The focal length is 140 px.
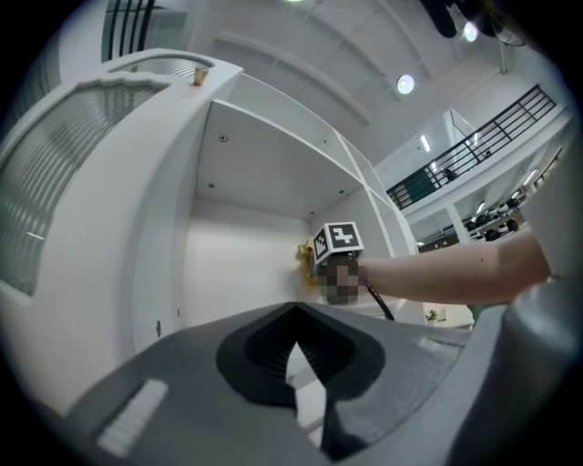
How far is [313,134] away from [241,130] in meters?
0.410

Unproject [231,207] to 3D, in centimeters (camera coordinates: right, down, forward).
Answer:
(-17.1, -7.6, 35.9)

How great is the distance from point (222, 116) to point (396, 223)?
65.1 centimetres

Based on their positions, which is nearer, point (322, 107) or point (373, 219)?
point (373, 219)

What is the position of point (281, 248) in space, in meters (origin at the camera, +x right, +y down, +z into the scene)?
(-0.037, 0.041, 0.405)

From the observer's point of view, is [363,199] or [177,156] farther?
[363,199]

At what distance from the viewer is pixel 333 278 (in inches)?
10.86

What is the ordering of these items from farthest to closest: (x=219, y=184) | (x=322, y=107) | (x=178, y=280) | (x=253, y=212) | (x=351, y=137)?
(x=351, y=137), (x=322, y=107), (x=253, y=212), (x=219, y=184), (x=178, y=280)

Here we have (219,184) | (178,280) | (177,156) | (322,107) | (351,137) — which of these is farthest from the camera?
(351,137)

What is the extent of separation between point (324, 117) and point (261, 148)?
3513mm

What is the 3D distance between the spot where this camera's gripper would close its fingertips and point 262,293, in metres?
0.247

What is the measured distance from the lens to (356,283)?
0.760ft

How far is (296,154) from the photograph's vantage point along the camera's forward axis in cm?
24.5

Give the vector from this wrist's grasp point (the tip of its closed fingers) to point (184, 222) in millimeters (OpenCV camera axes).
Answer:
(-207, -75, 102)

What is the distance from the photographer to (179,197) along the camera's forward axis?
148 millimetres

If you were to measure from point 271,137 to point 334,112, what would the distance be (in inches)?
138.78

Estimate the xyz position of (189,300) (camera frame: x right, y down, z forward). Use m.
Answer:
(-0.212, 0.136, 0.226)

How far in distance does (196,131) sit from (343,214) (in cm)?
39.0

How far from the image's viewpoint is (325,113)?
2430 mm

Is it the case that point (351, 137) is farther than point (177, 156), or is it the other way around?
point (351, 137)

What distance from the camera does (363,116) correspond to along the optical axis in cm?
245.5

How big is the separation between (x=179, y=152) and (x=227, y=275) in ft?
0.863

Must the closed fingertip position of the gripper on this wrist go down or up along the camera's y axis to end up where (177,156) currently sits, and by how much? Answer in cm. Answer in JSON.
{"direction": "up", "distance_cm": 12.6}

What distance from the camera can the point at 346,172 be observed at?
0.992 ft

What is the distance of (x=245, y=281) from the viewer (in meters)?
0.309

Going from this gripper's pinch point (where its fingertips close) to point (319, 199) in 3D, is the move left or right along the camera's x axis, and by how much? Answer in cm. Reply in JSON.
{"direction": "right", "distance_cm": 6.8}

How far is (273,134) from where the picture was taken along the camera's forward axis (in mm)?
201
